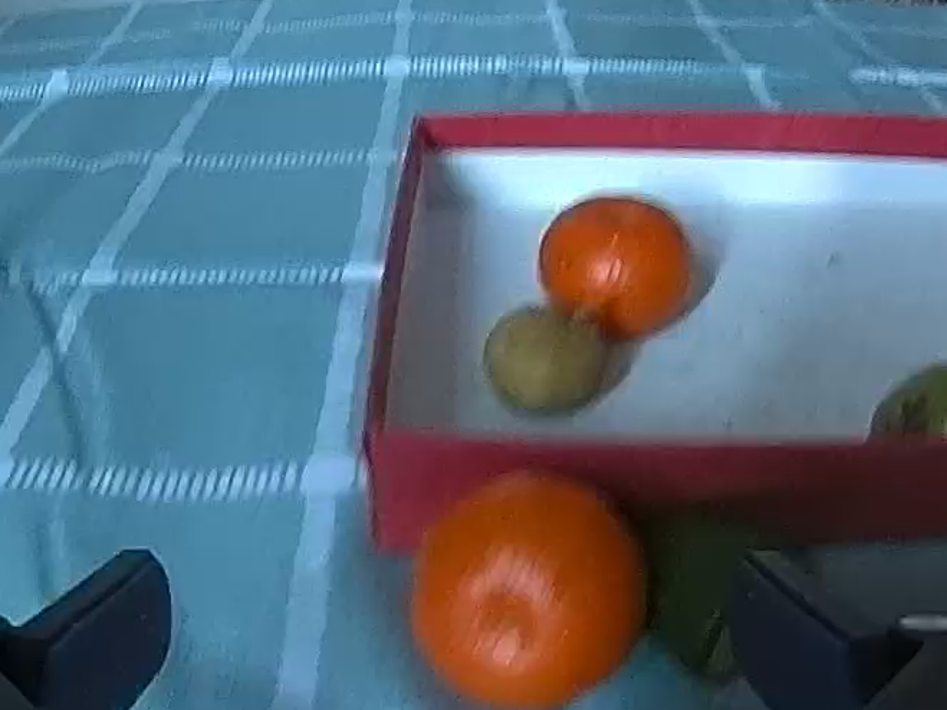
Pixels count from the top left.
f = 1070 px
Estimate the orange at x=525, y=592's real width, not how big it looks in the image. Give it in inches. Roughly 1.7 inches.
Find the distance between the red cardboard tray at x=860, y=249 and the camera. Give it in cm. 34.4 centimetres from the camera.
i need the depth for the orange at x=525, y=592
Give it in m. It's roughly 0.178 metres from the lens.
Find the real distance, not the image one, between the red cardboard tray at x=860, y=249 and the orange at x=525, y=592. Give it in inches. Close to 8.6 inches.
